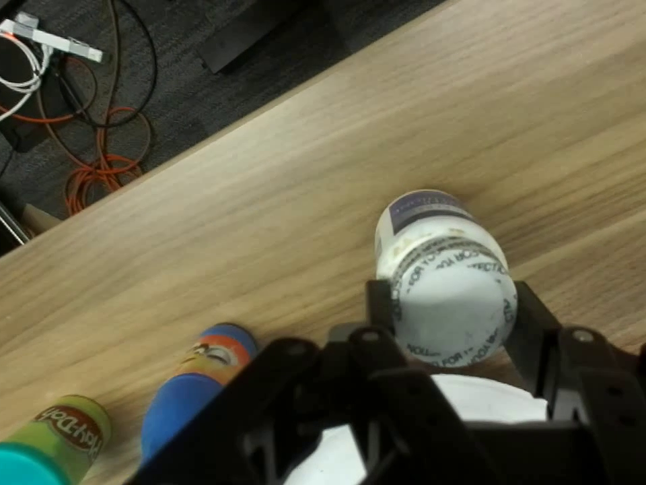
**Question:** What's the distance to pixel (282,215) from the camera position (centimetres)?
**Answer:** I'd say 24.2 cm.

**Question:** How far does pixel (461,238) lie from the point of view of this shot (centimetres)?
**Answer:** Roughly 16.1 cm from the viewpoint.

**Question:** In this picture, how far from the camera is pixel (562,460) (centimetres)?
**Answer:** It's about 8.4 cm away.

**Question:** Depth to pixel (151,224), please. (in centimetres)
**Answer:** Somewhere near 25.0 cm.

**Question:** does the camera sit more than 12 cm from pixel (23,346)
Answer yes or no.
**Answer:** Yes

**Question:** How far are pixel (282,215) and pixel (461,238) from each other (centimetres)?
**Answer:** ~10.4 cm

